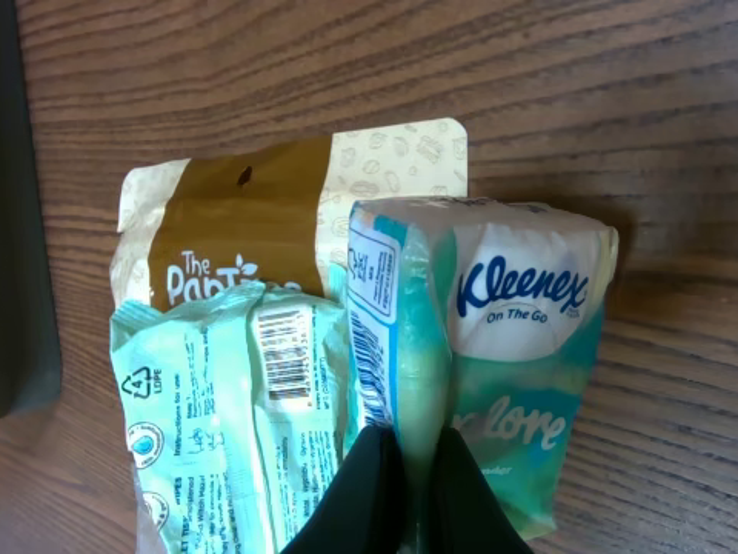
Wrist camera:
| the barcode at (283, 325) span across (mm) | 13 |
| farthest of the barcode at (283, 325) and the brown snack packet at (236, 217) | brown snack packet |
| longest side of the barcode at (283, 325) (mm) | 24 |
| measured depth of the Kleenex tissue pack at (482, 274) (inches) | 3.1 |
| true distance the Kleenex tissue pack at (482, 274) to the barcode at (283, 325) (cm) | 7.5 |
